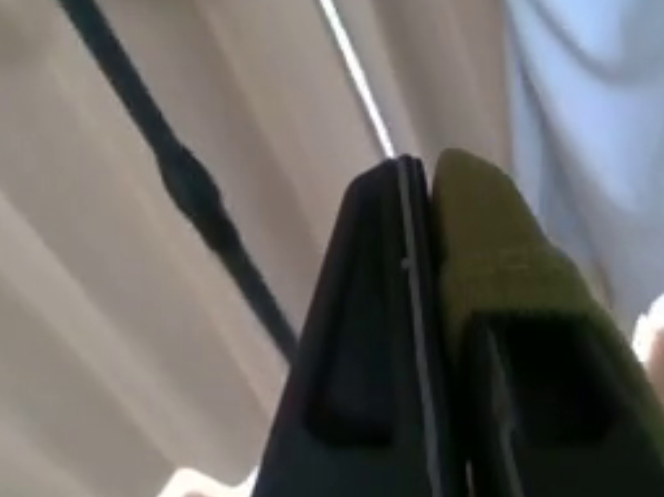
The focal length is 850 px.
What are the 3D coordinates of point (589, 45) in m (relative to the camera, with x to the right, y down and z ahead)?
(0.201, -0.159, 0.659)

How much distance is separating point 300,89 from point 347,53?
74 mm

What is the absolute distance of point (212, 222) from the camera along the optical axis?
63.8 centimetres

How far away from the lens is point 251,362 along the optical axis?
1.23m

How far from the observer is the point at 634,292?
827 millimetres

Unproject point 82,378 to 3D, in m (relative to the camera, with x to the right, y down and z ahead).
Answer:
(-0.345, 0.179, 1.183)

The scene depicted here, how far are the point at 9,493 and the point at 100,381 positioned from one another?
302 mm

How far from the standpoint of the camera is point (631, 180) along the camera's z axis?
714mm

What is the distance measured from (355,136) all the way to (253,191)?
138 millimetres

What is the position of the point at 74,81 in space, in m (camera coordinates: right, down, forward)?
(-0.261, -0.168, 0.863)

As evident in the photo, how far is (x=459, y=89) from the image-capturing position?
97.4cm

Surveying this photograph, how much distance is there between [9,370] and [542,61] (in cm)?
81.4

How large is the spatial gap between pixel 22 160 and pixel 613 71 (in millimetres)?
611

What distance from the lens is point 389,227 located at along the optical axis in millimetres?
99

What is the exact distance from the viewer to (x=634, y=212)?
73.0 centimetres

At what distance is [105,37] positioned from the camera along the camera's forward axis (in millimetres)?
525

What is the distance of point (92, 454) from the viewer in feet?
4.30

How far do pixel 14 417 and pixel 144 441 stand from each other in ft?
0.64
